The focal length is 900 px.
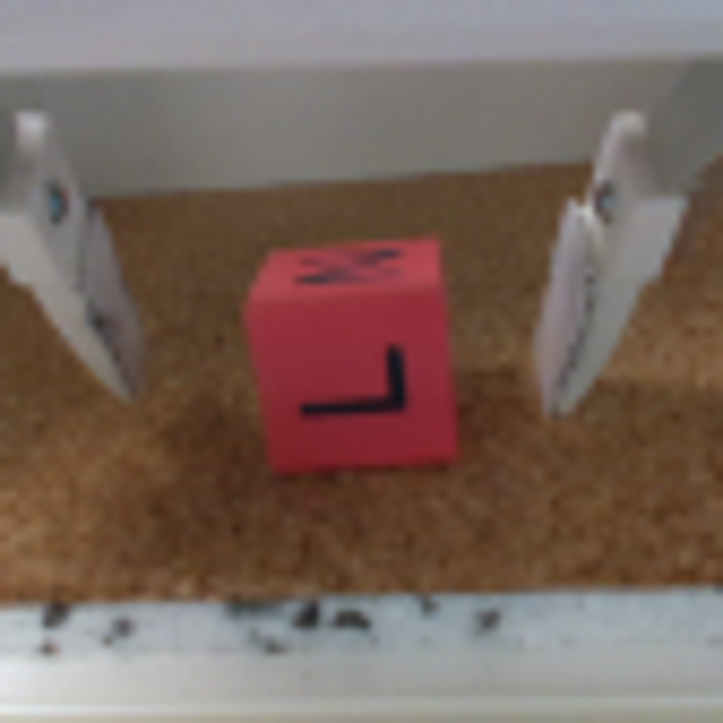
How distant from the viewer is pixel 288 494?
0.164m

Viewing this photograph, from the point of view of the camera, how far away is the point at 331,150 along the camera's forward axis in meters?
0.421

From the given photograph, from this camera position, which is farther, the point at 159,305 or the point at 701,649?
the point at 159,305

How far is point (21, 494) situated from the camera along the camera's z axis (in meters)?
0.174

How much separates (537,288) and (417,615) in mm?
135

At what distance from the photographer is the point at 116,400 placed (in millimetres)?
211

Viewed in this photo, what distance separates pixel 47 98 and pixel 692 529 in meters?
0.376

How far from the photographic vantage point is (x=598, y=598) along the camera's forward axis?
136mm

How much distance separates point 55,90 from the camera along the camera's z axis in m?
0.422

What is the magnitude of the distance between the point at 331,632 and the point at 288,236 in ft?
0.705

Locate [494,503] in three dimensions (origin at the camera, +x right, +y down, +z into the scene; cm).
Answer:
(2.1, 2.4, 15.4)

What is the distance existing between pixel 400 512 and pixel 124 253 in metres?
0.213

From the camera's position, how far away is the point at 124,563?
0.149 metres

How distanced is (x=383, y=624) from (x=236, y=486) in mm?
42

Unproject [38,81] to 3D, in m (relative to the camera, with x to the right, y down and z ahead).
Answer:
(-0.152, -0.130, 0.421)

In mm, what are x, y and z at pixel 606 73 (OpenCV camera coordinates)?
(104, -128, 400)

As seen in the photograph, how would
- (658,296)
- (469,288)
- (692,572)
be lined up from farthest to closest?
(469,288) → (658,296) → (692,572)

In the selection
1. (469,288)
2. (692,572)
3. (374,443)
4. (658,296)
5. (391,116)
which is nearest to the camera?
(692,572)

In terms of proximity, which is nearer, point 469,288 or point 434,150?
point 469,288

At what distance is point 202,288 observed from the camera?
0.287 meters

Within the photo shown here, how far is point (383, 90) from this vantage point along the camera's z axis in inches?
16.18

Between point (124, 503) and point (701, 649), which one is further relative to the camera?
point (124, 503)

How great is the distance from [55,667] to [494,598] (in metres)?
0.072
